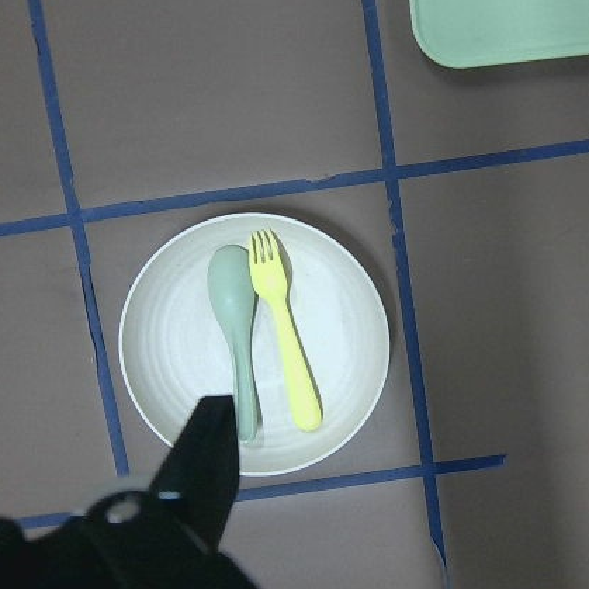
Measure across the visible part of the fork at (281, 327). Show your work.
Real span ≈ 15.6 cm
Edge pixels: (257, 231), (308, 431)
Apparent span = √((308 - 257)² + (431 - 231)²) = 206 px
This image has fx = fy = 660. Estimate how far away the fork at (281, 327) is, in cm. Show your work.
Depth = focal length · real span / apparent span = 660 · 15.6 / 206 = 50.0 cm
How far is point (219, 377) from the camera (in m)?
0.507
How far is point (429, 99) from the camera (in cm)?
48.4
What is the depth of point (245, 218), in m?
0.480
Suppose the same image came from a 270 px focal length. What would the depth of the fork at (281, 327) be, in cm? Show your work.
Depth = focal length · real span / apparent span = 270 · 15.6 / 206 = 20.4 cm
